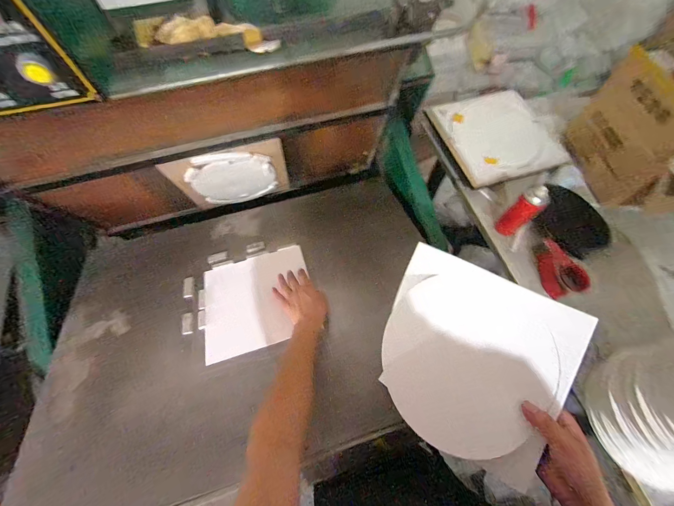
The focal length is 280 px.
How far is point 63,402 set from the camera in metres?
0.573

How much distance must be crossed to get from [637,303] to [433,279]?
0.808 m

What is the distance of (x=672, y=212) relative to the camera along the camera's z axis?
0.783 meters

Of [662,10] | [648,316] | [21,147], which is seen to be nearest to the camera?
[21,147]

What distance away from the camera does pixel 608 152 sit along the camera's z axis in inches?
34.57

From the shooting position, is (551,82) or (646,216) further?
(551,82)

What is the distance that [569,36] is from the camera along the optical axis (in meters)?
1.710

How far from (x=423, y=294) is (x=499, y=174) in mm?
716

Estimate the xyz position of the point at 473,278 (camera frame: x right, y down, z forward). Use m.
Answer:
(0.203, 0.039, 0.426)

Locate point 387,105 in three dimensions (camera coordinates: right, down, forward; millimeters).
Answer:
(137, -403, 779)

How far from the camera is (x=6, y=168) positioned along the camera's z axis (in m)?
0.620

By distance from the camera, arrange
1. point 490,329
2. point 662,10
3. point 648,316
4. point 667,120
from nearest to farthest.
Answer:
point 490,329 < point 667,120 < point 648,316 < point 662,10

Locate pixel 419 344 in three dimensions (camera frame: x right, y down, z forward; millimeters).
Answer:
(120, 134, 416)

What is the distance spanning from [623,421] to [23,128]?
4.470 ft

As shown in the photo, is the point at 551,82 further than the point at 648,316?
Yes

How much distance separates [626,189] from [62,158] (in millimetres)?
1528

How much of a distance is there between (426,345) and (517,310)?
0.144 metres

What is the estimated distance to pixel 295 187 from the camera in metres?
1.026

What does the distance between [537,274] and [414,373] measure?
0.626m

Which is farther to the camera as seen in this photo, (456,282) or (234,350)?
(234,350)

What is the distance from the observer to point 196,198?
91.7 centimetres

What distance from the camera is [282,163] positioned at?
863 millimetres

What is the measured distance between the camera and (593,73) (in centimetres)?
188.9
